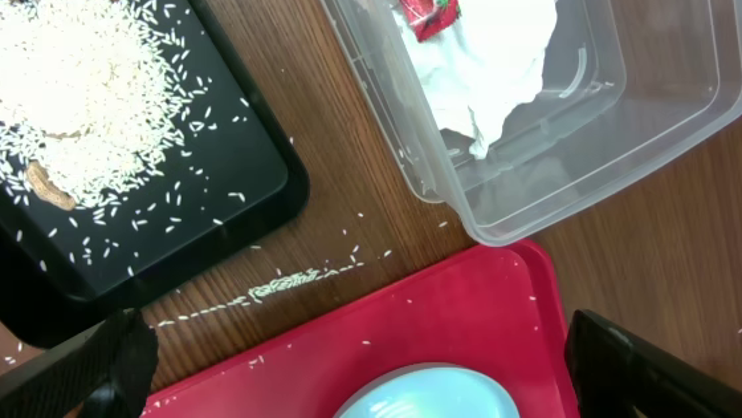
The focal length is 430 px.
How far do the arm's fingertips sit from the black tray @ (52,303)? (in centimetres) 26.3 cm.
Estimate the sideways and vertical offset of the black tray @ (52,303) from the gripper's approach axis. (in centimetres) 19.4 cm to the left; 11.5 cm down.
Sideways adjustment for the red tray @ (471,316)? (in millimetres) 91 mm to the right.
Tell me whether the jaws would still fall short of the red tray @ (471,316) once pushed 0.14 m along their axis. Yes.
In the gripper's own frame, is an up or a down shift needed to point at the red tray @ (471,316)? Down.
